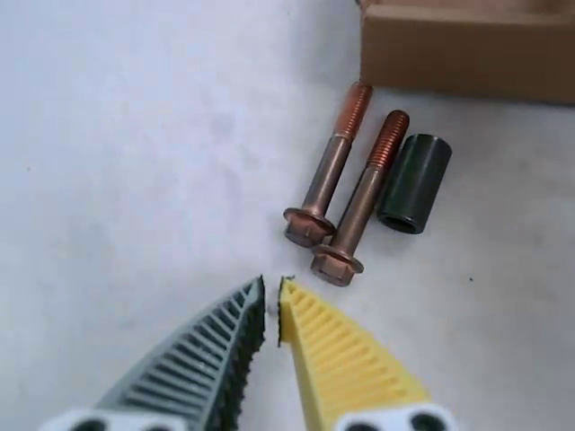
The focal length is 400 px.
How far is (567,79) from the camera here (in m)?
0.148

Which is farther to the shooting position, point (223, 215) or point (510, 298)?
point (223, 215)

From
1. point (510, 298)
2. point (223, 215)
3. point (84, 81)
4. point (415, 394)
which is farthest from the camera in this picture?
point (84, 81)

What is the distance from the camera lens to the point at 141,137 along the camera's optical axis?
0.629 ft

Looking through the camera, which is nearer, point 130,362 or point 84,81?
point 130,362

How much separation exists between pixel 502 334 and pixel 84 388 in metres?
0.159

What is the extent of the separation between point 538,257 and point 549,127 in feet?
0.173

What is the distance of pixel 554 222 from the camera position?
5.88 inches

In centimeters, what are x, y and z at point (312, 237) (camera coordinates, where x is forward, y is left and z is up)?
(15.2, -0.9, -0.8)

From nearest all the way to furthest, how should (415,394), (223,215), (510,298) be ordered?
(415,394) < (510,298) < (223,215)

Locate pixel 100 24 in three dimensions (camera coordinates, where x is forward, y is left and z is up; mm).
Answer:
(216, 100, 102)

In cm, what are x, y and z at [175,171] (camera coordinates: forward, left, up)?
(18.3, 5.1, 2.0)

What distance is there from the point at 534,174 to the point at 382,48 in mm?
76

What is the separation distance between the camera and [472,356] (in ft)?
0.464

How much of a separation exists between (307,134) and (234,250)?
0.195 feet

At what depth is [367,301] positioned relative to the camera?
0.500 feet

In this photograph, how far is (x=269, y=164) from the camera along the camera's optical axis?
0.176 metres

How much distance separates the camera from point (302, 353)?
0.100 meters

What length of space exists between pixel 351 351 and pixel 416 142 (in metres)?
0.086

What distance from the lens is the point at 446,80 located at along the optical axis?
164 mm

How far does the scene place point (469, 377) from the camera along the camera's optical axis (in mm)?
140

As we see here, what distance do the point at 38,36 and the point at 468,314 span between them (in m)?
0.253

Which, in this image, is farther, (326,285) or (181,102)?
(181,102)
